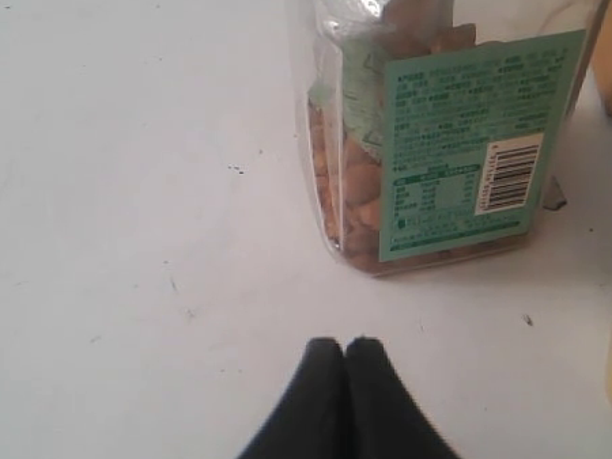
Which one is less deep in the scene, the spot at pixel x=70, y=155 or the spot at pixel x=588, y=296?
1) the spot at pixel x=70, y=155
2) the spot at pixel x=588, y=296
-> 2) the spot at pixel x=588, y=296
Report the point-to-point distance between the spot at pixel x=566, y=136 and the spot at pixel x=385, y=402.
1) 56 cm
2) 27 cm
3) 6 cm
4) 13 cm
-> 2) 27 cm
How much distance separates the camera from the spot at pixel x=490, y=413?
1) 23 cm
2) 13 cm
-> 1) 23 cm
how about the spot at pixel x=566, y=136, is it farther than 14 cm from the camera
1) Yes
2) No
-> 1) Yes
